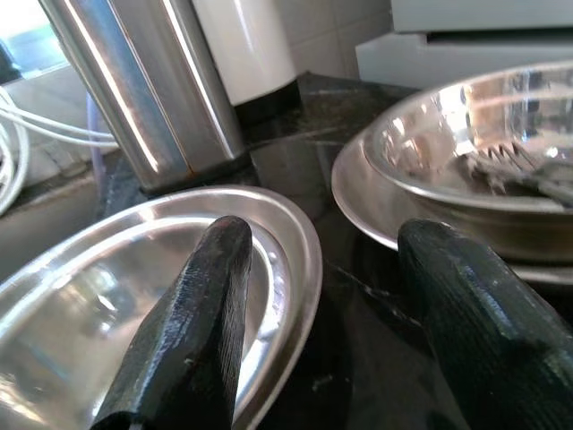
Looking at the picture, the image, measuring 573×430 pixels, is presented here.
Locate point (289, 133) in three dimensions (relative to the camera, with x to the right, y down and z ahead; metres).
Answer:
(0.006, -0.082, 0.378)

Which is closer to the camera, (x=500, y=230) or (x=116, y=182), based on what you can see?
(x=500, y=230)

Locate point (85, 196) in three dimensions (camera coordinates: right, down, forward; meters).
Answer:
(-0.239, -0.016, 0.430)

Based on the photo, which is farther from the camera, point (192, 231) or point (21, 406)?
point (192, 231)

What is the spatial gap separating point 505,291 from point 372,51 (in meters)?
0.511

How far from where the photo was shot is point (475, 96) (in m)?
0.202

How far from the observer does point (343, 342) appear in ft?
0.467

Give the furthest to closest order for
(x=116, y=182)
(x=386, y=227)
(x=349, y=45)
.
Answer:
(x=349, y=45)
(x=116, y=182)
(x=386, y=227)

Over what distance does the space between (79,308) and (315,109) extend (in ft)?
1.061

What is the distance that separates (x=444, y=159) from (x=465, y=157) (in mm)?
14

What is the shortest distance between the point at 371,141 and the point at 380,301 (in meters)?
0.078

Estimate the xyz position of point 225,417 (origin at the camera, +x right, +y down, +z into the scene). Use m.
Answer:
(-0.011, 0.038, 0.066)

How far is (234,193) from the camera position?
0.665 ft

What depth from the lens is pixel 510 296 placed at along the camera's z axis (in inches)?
2.38

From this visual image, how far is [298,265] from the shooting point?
138 mm

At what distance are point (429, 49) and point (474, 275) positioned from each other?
1.361 ft

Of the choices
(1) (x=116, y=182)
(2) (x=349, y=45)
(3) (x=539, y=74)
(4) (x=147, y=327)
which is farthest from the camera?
(2) (x=349, y=45)

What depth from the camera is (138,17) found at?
0.873 feet

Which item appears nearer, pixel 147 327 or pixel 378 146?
pixel 147 327

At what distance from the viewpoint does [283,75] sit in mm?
441

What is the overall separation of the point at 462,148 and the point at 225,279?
17.9 cm

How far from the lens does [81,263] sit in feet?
0.641

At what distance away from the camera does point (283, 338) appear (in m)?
0.111
